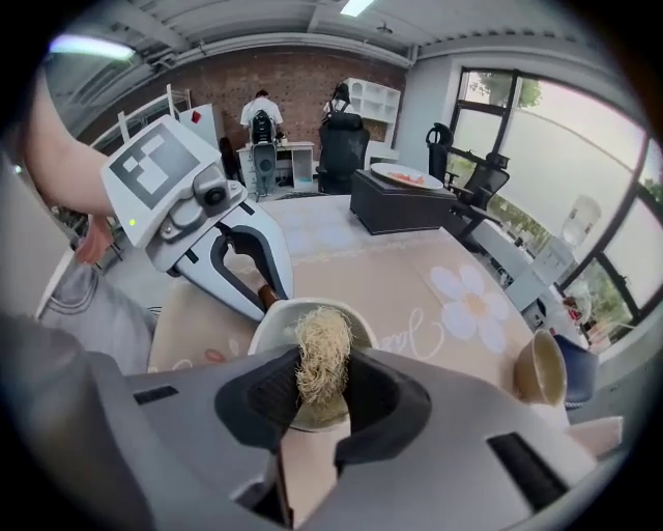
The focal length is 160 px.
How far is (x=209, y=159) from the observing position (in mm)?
93

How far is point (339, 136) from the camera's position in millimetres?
1239

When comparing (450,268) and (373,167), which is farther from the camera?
(373,167)

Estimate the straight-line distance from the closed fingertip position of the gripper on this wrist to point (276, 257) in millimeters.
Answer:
78

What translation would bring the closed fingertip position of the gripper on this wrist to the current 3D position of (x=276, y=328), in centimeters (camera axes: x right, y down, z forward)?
(-3.3, -0.6, 1.0)

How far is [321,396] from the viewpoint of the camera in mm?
82

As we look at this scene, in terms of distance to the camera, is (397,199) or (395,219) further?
(395,219)

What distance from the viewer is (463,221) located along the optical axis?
1.172 m

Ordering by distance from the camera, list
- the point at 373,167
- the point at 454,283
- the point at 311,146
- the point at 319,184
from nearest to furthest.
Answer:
the point at 454,283 → the point at 373,167 → the point at 319,184 → the point at 311,146

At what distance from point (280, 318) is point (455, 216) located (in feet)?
5.844

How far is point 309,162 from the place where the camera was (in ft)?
7.535

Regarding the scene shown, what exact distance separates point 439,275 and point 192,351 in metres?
0.382

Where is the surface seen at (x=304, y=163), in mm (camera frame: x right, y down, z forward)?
(-381, -1748, 2299)

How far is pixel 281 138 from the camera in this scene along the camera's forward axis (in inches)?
81.95

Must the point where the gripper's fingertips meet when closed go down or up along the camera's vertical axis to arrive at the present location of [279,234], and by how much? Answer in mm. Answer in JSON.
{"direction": "up", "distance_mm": 84}

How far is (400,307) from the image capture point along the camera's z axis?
19.6 cm

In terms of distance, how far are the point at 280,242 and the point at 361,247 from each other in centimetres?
17.3

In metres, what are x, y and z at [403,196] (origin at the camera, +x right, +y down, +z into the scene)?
(0.135, -0.127, 0.246)

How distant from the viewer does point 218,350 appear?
5.79 inches

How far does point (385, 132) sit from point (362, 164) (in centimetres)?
200.6

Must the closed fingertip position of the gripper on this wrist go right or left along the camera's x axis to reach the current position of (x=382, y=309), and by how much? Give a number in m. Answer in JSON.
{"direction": "right", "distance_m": 0.080}

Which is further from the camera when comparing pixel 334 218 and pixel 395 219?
pixel 334 218

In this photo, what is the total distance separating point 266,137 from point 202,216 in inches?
92.05

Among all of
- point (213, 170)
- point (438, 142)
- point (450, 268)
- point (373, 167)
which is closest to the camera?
point (213, 170)

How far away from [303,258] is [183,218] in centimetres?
17.5

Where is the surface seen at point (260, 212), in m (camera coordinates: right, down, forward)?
(-0.062, -0.052, 0.134)

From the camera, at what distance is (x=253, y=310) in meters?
0.113
